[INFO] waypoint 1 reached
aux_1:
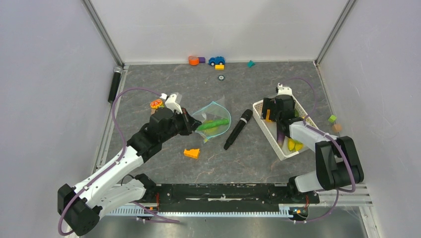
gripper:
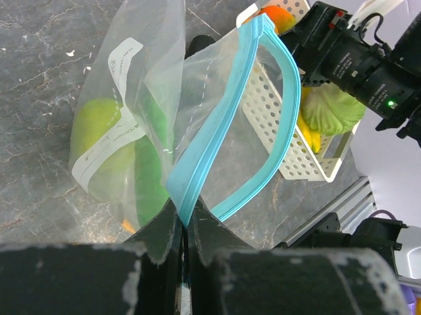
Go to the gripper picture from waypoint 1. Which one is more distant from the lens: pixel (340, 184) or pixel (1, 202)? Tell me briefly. Between pixel (340, 184) and pixel (1, 202), the one lying at greater depth is pixel (340, 184).
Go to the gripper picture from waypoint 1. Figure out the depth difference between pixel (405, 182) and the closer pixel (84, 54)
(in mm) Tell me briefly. The front-to-back separation from pixel (84, 54) back to pixel (405, 182) is 386 millimeters.
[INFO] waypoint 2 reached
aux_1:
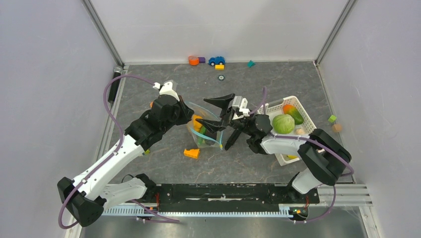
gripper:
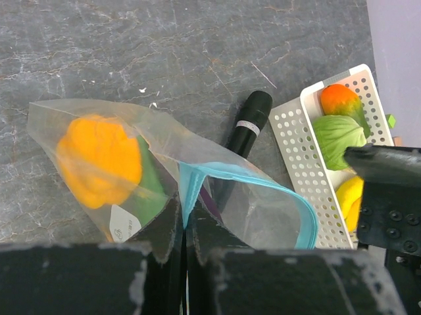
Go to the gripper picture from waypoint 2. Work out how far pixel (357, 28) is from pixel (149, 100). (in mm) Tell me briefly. The distance separating pixel (357, 28) and pixel (149, 100) is roughly 570 millimeters.
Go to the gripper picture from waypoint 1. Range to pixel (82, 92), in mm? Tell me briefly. The range from the camera to pixel (82, 92) is 310 millimeters.
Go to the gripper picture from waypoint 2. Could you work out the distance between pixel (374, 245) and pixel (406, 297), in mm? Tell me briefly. Measured in 3D, the distance from pixel (374, 245) to pixel (406, 297) is 35 millimeters.
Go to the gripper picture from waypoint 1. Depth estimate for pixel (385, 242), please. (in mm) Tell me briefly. Pixel (385, 242) appears at a camera distance of 439 millimeters.
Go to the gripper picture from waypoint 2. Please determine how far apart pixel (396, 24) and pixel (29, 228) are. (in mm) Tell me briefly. The straight-line distance between pixel (396, 24) and pixel (29, 228) is 856 millimeters.
